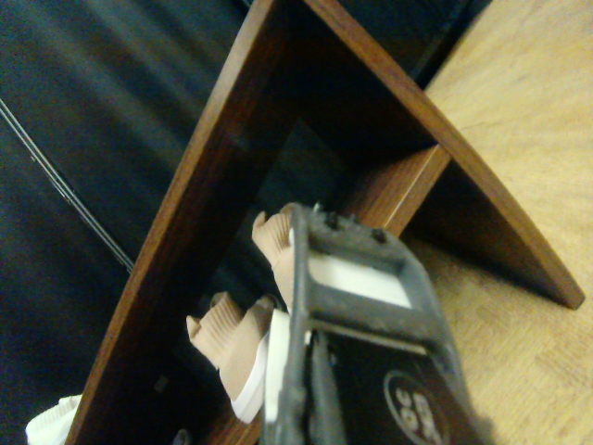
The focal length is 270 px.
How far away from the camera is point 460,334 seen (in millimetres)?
219
